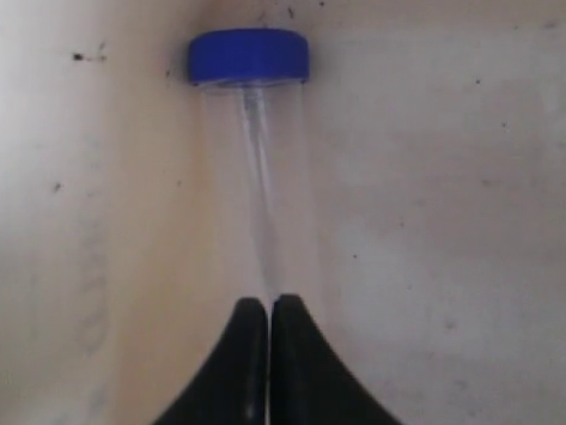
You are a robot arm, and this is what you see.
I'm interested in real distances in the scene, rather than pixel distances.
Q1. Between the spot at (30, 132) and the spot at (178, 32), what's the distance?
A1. 57 millimeters

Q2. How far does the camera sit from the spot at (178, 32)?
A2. 162 millimeters

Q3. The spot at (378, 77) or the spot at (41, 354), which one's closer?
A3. the spot at (41, 354)

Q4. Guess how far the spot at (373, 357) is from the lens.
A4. 187 millimeters

